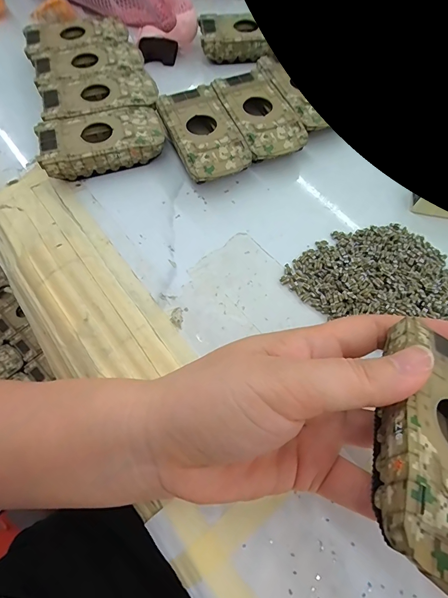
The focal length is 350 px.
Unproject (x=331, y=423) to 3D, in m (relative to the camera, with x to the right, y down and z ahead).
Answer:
(0.051, 0.059, 0.164)

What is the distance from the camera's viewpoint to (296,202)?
0.27m

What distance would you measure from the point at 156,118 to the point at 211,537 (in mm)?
298

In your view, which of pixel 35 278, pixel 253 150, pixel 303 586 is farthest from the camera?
pixel 253 150

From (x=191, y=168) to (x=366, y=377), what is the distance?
0.659ft

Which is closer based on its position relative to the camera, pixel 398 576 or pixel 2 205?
pixel 398 576

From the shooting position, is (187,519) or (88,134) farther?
(88,134)

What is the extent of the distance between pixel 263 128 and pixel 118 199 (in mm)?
129

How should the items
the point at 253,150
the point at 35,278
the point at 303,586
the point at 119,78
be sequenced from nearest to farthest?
the point at 303,586, the point at 35,278, the point at 253,150, the point at 119,78

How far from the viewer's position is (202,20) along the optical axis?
344mm

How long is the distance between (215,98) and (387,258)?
19.3 cm

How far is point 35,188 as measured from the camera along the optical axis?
0.932 ft

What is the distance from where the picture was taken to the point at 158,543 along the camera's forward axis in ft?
0.60

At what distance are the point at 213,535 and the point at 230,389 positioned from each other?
97 millimetres

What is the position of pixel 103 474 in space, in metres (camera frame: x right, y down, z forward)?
(-0.053, 0.076, 0.151)

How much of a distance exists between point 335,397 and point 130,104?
0.29 metres

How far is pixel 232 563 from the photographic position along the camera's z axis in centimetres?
16.9

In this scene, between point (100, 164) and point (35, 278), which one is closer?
point (35, 278)

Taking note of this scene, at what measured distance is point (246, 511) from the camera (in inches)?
7.03

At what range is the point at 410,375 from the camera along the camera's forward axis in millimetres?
128

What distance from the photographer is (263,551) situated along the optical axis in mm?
171

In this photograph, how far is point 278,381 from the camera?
0.12m

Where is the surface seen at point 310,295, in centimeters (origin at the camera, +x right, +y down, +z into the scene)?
(5.8, -0.2, 23.3)
